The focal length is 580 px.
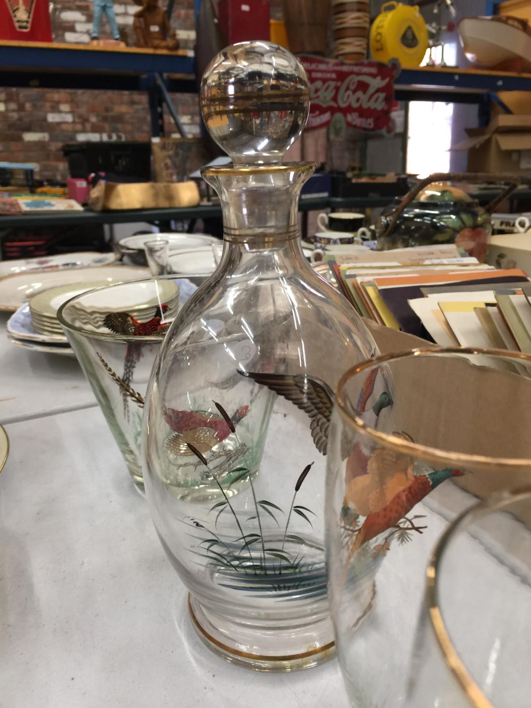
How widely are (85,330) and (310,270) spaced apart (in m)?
0.13

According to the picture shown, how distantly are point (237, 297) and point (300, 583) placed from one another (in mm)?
112

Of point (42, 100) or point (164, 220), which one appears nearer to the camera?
point (164, 220)

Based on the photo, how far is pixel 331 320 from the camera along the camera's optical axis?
0.24 meters

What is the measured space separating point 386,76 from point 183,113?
155 cm

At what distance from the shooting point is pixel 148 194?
1.62m

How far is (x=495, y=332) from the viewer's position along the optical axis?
0.38m

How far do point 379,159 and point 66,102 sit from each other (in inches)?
70.5

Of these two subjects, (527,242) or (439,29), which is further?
(439,29)

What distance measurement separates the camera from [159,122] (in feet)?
6.56

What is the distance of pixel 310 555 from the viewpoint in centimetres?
23

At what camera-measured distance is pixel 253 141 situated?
220 millimetres

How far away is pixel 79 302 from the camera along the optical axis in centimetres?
37

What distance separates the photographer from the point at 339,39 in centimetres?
203

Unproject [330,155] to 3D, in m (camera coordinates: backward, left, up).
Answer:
(-2.19, -0.24, 0.75)

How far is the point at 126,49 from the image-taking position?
5.24ft

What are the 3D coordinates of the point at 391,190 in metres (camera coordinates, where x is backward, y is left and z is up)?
(-2.05, -0.44, 0.57)

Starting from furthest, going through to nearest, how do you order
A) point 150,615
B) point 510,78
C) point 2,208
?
point 510,78, point 2,208, point 150,615

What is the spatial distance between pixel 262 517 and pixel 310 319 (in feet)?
0.27

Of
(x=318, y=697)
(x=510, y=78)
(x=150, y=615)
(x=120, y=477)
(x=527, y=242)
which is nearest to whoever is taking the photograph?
(x=318, y=697)

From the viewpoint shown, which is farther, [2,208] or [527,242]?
[2,208]

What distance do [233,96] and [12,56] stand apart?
1599mm

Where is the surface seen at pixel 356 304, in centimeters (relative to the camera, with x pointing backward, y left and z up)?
(-48, -7, 4)
